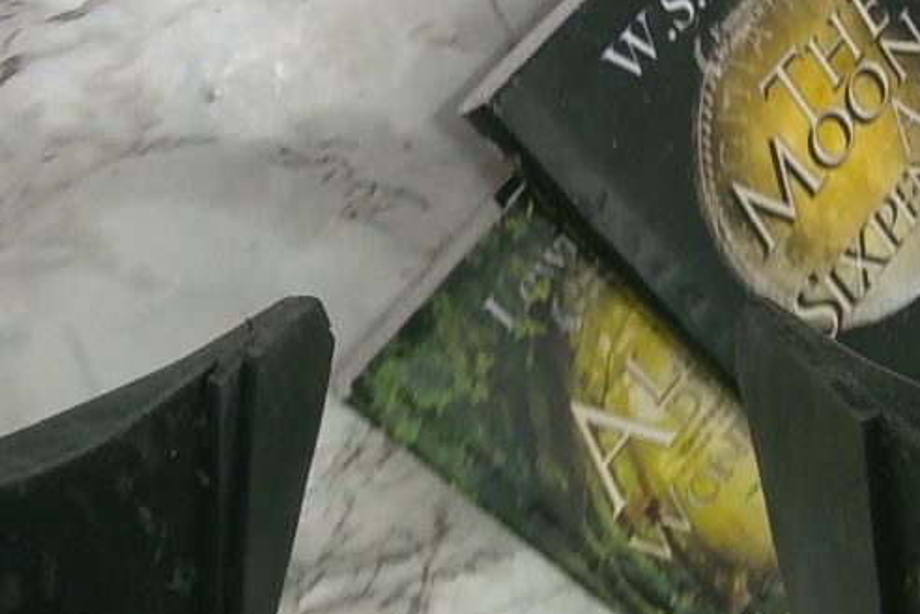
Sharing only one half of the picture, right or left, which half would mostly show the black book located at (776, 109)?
right
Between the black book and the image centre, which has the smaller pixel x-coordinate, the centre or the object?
the centre
